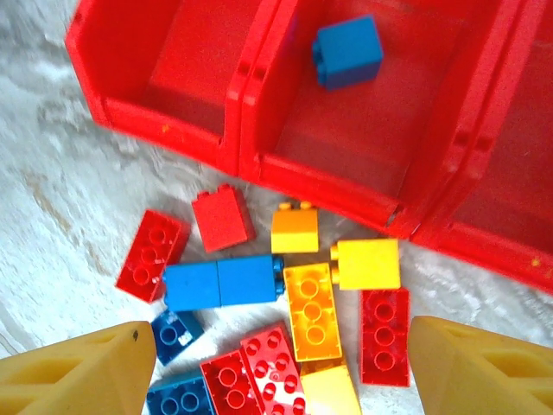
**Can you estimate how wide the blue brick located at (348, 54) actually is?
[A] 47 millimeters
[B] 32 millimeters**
[A]

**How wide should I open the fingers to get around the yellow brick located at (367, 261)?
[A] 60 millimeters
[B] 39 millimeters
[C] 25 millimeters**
[B]

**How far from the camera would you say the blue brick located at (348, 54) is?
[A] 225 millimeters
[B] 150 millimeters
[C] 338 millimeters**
[A]

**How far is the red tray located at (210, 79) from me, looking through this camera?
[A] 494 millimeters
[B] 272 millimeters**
[B]

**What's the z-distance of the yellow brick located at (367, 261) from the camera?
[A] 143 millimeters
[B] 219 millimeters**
[B]

